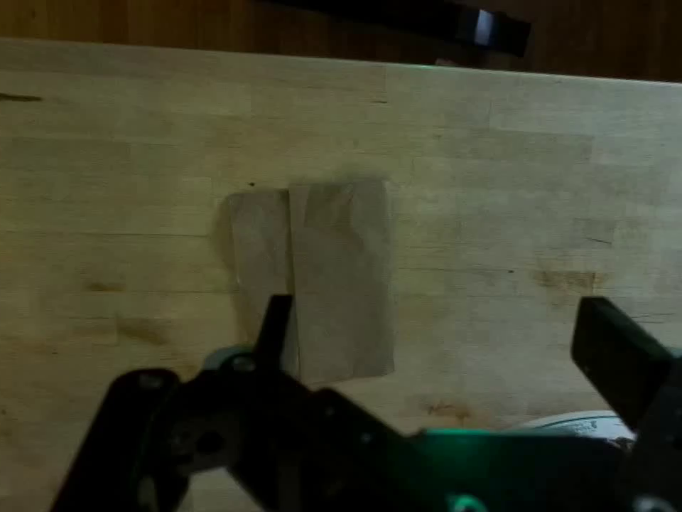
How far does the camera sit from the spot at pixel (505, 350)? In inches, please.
18.4 in

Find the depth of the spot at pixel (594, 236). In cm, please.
45.2 cm

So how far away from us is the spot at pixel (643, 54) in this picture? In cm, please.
135.9 cm

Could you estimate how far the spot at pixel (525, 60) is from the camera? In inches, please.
52.6 in

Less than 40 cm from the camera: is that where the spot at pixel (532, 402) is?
No

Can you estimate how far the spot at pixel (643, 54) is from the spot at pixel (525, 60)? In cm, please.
31.3 cm

